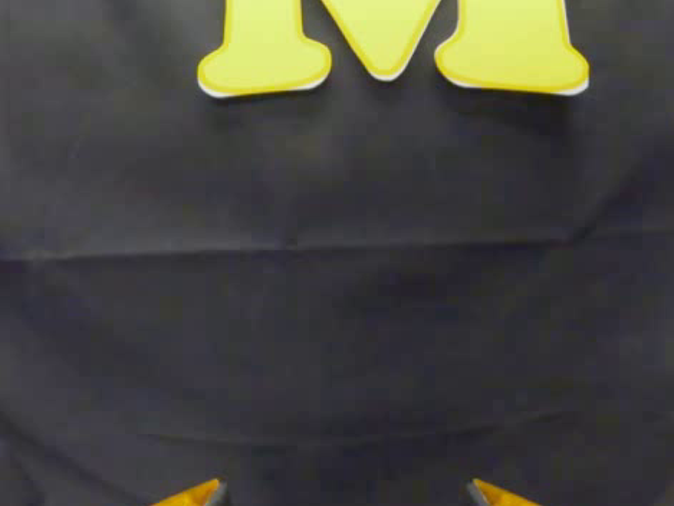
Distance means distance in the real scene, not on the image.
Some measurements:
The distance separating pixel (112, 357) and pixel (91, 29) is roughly 426 millimeters.
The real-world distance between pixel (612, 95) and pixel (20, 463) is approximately 1064 millimeters.
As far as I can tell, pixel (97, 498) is 631 millimeters from the camera.
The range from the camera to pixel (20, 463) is 594 millimeters.
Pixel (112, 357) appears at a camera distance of 499 millimeters.
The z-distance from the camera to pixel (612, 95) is 391 millimeters.
